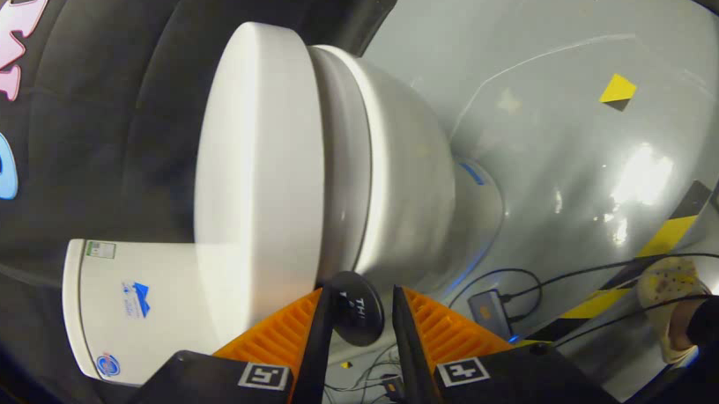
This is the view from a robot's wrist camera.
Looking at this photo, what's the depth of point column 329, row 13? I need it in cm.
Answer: It's 61.4 centimetres away.
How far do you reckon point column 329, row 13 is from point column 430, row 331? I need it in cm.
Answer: Roughly 82.4 centimetres.
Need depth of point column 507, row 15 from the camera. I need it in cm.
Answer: Close to 34.8 centimetres.
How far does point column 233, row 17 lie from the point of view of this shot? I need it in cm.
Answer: Its depth is about 49.7 centimetres.
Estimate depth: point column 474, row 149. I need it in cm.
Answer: It's 42.0 centimetres away.
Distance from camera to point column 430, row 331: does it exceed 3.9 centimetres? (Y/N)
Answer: Y
